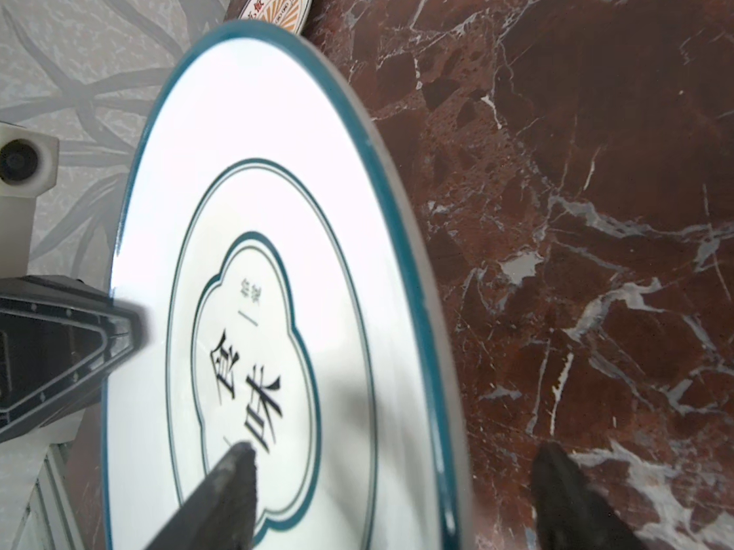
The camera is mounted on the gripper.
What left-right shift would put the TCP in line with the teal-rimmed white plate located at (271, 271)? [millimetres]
left by 32 millimetres
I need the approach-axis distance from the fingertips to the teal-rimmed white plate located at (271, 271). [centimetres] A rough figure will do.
4 centimetres
